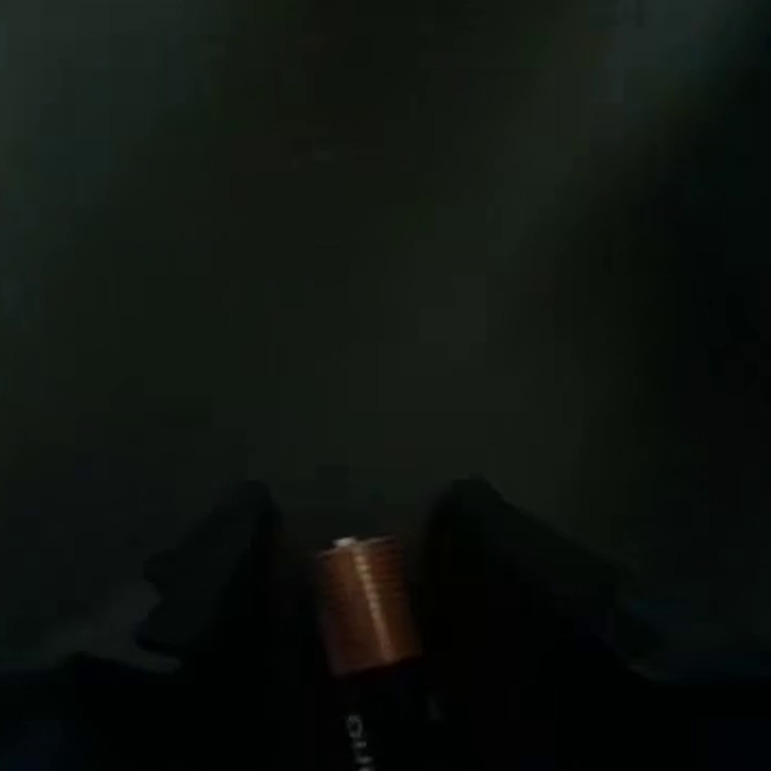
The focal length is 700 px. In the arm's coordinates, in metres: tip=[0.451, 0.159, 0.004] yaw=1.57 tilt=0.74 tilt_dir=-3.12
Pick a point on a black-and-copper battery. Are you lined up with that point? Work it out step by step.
Black-and-copper battery: at (369, 630)
Spot straight below the gripper: (349, 512)
Offset right in the picture ≈ 0.001 m
Offset up in the picture ≈ -0.019 m
Picture right, in the arm's axes = (cos(yaw), sin(yaw)) = (cos(1.57), sin(1.57)) = (0.001, 1.000)
Picture up, in the arm's axes = (-sin(yaw), cos(yaw)) = (-1.000, 0.001)
Move = offset right · picture right + offset up · picture up = 0.001 · (0.001, 1.000) + (-0.019) · (-1.000, 0.001) = (0.019, 0.001) m
Goal = tip + move = (0.451, 0.159) + (0.019, 0.001) = (0.470, 0.160) m
Length of the move = √(0.019² + 0.001²) = 0.019 m
Lined up (within 0.02 m)? 0.019 < 0.02, so yes
